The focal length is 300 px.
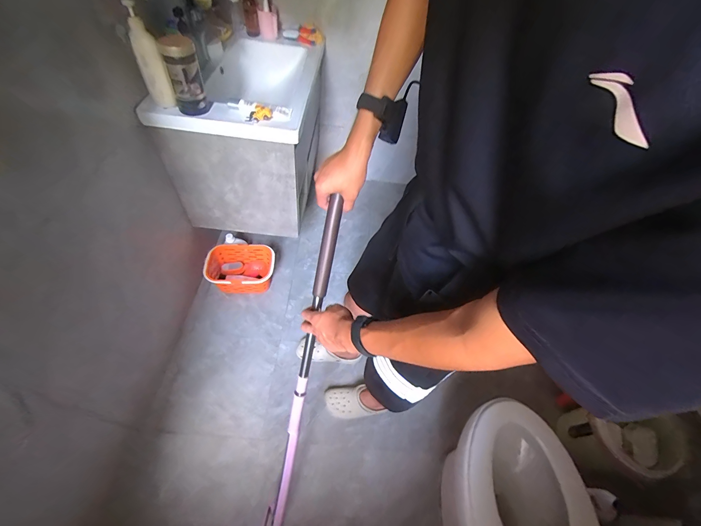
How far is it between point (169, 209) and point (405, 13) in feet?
3.81

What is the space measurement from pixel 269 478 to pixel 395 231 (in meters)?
1.07

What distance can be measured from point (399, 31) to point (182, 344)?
1369mm

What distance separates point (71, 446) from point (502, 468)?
4.233 ft

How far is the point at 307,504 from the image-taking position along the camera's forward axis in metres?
1.06

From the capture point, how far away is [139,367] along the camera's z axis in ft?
3.75

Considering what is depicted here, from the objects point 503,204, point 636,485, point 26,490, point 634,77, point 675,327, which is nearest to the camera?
point 634,77

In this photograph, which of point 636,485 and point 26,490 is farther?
point 636,485

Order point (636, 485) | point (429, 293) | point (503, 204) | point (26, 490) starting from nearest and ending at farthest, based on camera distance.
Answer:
point (503, 204) → point (429, 293) → point (26, 490) → point (636, 485)

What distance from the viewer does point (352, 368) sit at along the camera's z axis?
1.34 meters

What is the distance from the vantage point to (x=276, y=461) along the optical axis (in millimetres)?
1152

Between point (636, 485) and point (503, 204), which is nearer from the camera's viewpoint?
point (503, 204)

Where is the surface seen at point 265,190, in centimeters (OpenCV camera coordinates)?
(-34.0, -29.1, 121.8)

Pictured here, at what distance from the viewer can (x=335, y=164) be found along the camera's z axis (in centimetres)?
52.7

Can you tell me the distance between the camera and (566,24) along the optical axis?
163 millimetres

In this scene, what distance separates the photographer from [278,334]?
4.645 feet

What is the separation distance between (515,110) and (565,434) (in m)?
1.47

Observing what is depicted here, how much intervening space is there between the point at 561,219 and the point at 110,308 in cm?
127.0

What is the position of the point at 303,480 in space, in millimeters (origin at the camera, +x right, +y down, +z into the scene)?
(-169, 786, 1098)

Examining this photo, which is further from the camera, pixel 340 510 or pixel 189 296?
pixel 189 296

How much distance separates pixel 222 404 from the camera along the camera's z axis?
125.0 centimetres

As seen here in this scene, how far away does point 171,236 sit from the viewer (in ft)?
4.21

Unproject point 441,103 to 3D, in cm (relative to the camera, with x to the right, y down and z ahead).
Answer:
(8.9, -15.6, 29.7)
